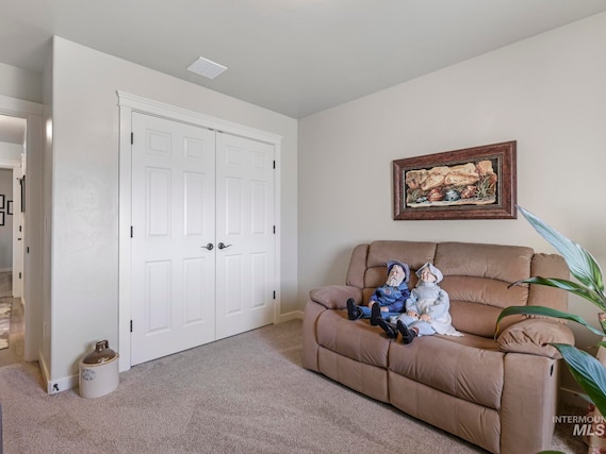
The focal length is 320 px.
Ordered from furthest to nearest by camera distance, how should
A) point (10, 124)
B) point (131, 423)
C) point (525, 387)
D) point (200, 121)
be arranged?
point (10, 124) > point (200, 121) > point (131, 423) > point (525, 387)

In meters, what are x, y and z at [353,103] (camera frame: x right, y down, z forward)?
(0.53, -1.31, 3.39)

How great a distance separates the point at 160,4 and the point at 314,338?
249cm

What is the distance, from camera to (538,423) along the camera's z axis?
1503 millimetres

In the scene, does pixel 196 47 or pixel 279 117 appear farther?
pixel 279 117

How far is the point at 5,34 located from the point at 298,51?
2.03 meters

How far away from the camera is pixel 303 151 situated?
391cm

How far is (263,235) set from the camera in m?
3.60

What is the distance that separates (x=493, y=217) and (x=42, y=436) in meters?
3.23

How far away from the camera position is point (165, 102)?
8.94 ft

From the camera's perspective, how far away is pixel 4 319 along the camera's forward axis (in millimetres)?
3658

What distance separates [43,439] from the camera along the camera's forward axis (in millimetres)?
1653

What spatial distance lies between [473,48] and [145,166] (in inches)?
108

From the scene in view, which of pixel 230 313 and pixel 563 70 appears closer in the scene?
pixel 563 70

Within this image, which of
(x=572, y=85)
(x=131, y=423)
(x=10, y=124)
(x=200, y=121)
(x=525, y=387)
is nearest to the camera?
(x=525, y=387)

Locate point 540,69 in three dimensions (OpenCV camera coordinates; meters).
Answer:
(1.66, -1.10, 2.29)

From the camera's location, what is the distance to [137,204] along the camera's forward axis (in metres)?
2.56

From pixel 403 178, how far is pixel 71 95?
9.02ft

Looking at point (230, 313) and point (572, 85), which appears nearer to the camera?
point (572, 85)

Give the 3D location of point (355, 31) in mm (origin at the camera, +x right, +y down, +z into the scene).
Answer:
(357, -1356, 2205)

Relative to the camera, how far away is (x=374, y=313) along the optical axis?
216 cm

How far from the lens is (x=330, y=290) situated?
263 cm

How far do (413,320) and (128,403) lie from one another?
194 cm
